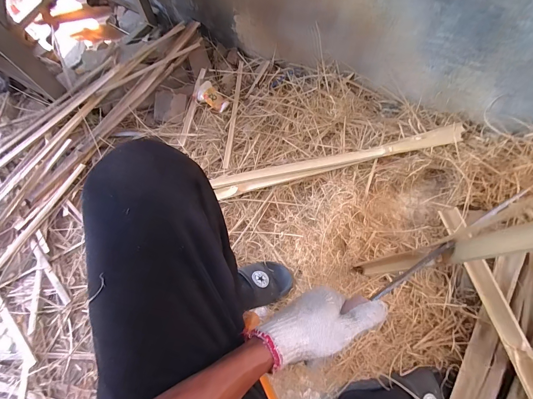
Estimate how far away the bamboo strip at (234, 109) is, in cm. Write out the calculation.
Opposite edges: (242, 60), (225, 171)
Physical span: about 34.9 cm
Span in the image = sqrt((242 - 225)^2 + (171 - 60)^2) = 112 px
Focal length: about 270 px
Distance from the camera = focal length * physical span / span in the image = 270 * 34.9 / 112 = 84.1 cm
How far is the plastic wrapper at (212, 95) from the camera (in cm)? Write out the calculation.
Opposite edges: (199, 86), (224, 111)
Physical span: about 10.8 cm
Span in the image = sqrt((224 - 199)^2 + (111 - 86)^2) = 35 px
Distance from the camera = focal length * physical span / span in the image = 270 * 10.8 / 35 = 83.3 cm
